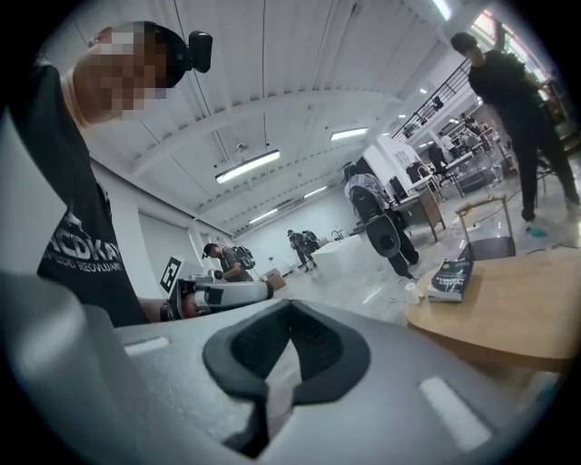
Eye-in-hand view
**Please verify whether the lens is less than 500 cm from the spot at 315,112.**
Yes

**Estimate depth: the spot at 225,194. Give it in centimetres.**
Depth: 308.4 cm.

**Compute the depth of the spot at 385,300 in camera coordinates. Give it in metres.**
I'd say 1.264 m.

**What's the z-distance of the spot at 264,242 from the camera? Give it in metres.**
It's roughly 5.269 m from the lens.

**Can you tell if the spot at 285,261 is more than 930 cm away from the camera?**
No

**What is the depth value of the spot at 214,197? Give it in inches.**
Maybe 117.1 in.

